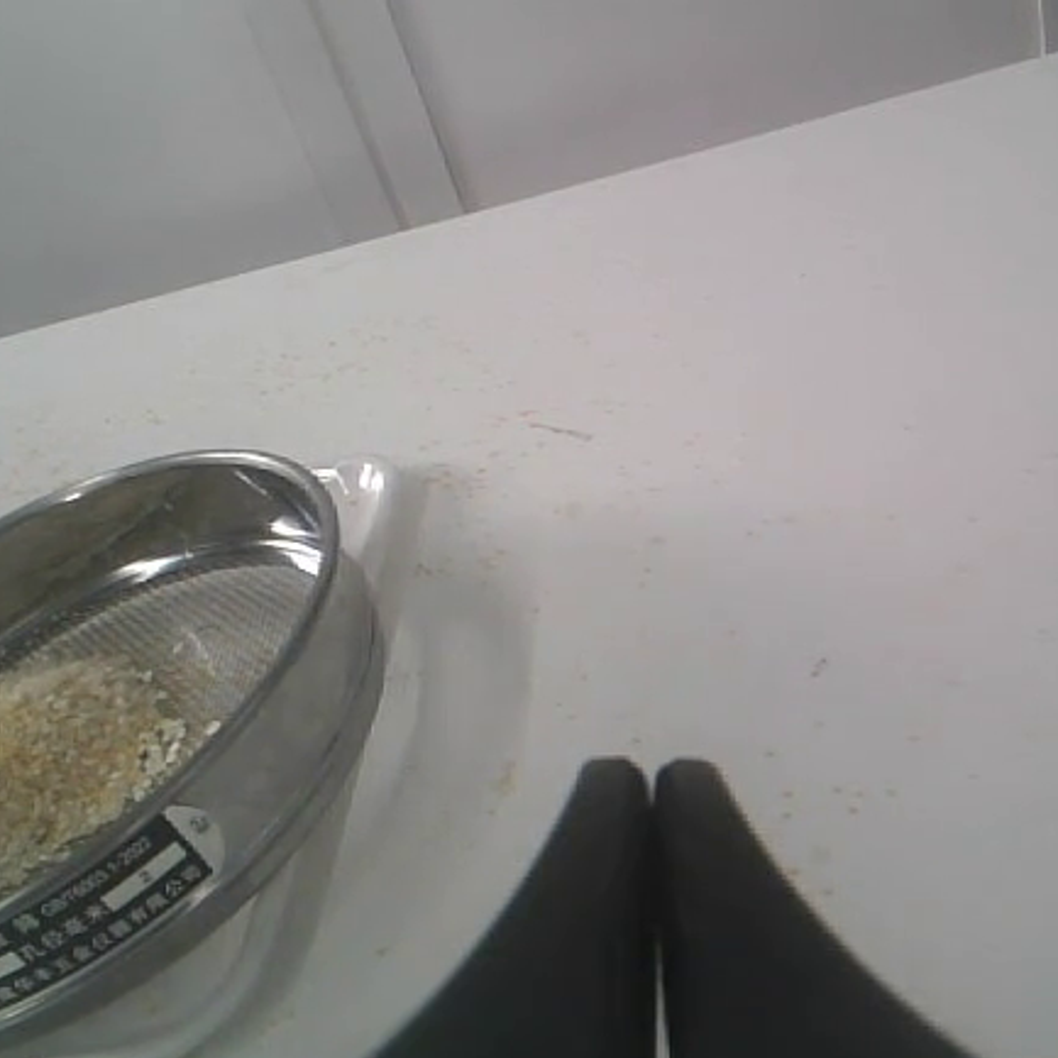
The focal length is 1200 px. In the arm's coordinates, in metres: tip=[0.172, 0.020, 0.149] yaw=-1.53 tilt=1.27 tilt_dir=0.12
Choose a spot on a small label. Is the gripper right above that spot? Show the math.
Small label: at (32, 956)
Where the gripper would land: below the picture
Gap right in the picture ≈ -0.166 m
Gap up in the picture ≈ 0.084 m
Picture right, in the arm's axes = (cos(yaw), sin(yaw)) = (cos(-1.53), sin(-1.53)) = (0.041, -0.999)
Picture up, in the arm's axes = (-sin(yaw), cos(yaw)) = (0.999, 0.041)
Move = gap right * picture right + gap up * picture up = -0.166 * (0.041, -0.999) + 0.084 * (0.999, 0.041) = (0.077, 0.169) m
New position = tip + move = (0.172, 0.020) + (0.077, 0.169) = (0.249, 0.189) m
Length of the move = sqrt(0.077^2 + 0.169^2) = 0.186 m
Lined up (within 0.02 m)? 0.186 >= 0.02, so no
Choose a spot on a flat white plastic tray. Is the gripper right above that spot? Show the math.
Flat white plastic tray: at (296, 910)
Where the gripper would land: below the picture
Gap right in the picture ≈ -0.123 m
Gap up in the picture ≈ 0.113 m
Picture right, in the arm's axes = (cos(yaw), sin(yaw)) = (cos(-1.53), sin(-1.53)) = (0.041, -0.999)
Picture up, in the arm's axes = (-sin(yaw), cos(yaw)) = (0.999, 0.041)
Move = gap right * picture right + gap up * picture up = -0.123 * (0.041, -0.999) + 0.113 * (0.999, 0.041) = (0.108, 0.128) m
New position = tip + move = (0.172, 0.020) + (0.108, 0.128) = (0.280, 0.148) m
Length of the move = sqrt(0.108^2 + 0.128^2) = 0.167 m
Lined up (within 0.02 m)? 0.167 >= 0.02, so no
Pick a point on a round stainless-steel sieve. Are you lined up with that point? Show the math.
Round stainless-steel sieve: at (306, 695)
Where the gripper would land: below the picture
Gap right in the picture ≈ -0.115 m
Gap up in the picture ≈ 0.154 m
Picture right, in the arm's axes = (cos(yaw), sin(yaw)) = (cos(-1.53), sin(-1.53)) = (0.041, -0.999)
Picture up, in the arm's axes = (-sin(yaw), cos(yaw)) = (0.999, 0.041)
Move = gap right * picture right + gap up * picture up = -0.115 * (0.041, -0.999) + 0.154 * (0.999, 0.041) = (0.149, 0.121) m
New position = tip + move = (0.172, 0.020) + (0.149, 0.121) = (0.321, 0.141) m
Length of the move = sqrt(0.149^2 + 0.121^2) = 0.192 m
Lined up (within 0.02 m)? 0.192 >= 0.02, so no
